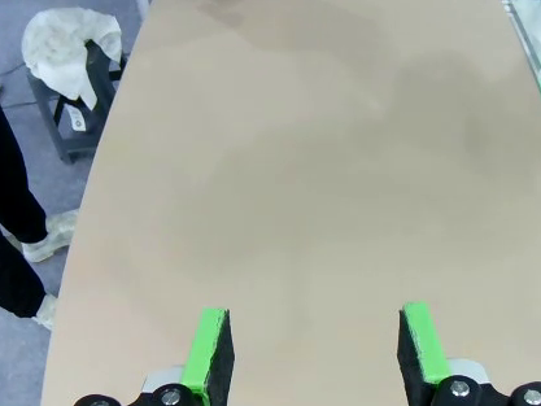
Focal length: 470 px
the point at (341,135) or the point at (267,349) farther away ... The point at (341,135)
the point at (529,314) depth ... 43.1 centimeters
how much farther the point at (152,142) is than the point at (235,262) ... 9.1 centimeters
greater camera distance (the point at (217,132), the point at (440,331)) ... The point at (217,132)
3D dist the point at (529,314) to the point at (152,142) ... 48.6 centimeters
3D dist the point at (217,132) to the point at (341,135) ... 15.4 centimeters
